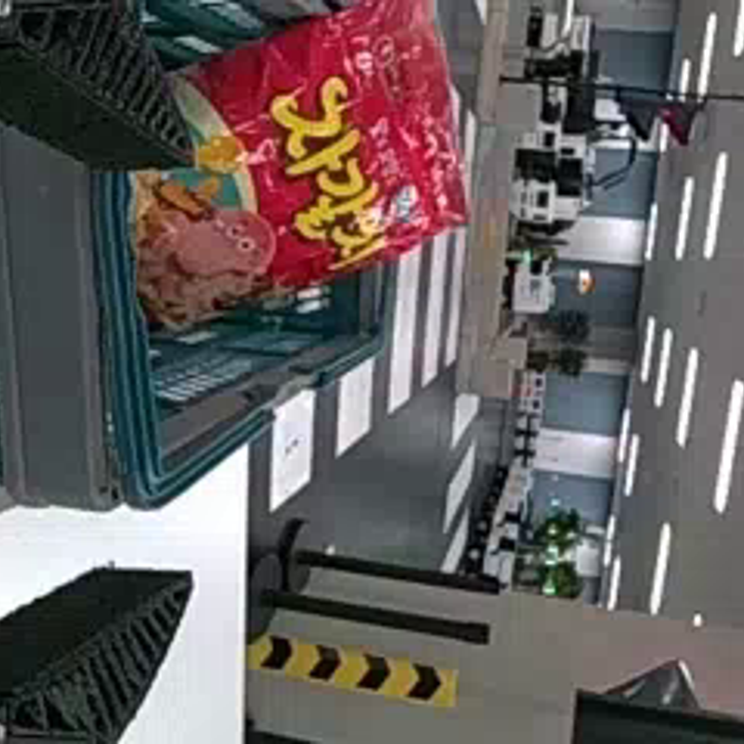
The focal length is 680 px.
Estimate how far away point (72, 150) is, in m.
0.18
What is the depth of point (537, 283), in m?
9.33
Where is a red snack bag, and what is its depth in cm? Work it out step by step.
Location: (320, 190)
Edge pixels: (251, 46), (329, 278)
Apparent size = √((329 − 251)² + (278 − 46)²) = 245 px
True size ≈ 14.5 cm
Distance = focal length × true size / apparent size = 680 × 14.5 / 245 = 40.2 cm
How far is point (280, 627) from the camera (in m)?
2.61
